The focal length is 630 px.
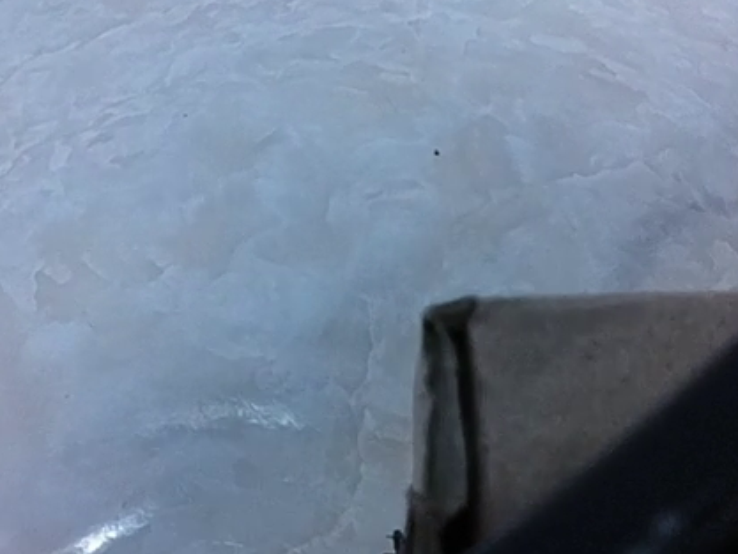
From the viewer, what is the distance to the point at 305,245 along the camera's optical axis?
172 millimetres

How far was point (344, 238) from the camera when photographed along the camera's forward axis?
0.17 meters

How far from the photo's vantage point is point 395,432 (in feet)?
0.45

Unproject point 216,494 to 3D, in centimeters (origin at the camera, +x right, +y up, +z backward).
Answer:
(-3.3, -4.6, -12.6)

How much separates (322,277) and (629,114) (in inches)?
5.46

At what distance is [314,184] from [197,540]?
110 millimetres

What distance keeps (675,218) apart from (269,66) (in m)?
0.16

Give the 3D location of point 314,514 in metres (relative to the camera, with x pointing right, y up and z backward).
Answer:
(-0.012, -0.049, -0.124)

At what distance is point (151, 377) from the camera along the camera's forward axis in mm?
144

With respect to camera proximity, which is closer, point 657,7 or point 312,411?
point 312,411

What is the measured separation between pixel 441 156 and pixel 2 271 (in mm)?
142

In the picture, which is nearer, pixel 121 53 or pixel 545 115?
pixel 545 115

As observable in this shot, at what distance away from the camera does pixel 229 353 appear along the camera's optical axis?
0.15m

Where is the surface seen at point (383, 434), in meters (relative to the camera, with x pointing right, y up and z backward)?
(0.003, -0.035, -0.136)

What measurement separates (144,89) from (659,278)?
19.5 cm

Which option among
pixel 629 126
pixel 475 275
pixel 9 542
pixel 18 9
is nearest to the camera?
pixel 9 542

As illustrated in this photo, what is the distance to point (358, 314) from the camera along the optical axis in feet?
0.52

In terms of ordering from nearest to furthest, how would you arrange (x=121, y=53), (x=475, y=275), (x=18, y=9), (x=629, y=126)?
(x=475, y=275)
(x=629, y=126)
(x=121, y=53)
(x=18, y=9)

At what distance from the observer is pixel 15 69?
0.787 feet

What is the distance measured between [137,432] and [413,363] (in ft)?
0.22

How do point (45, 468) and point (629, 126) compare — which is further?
point (629, 126)

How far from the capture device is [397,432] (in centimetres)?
13.6

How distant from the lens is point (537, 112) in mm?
217
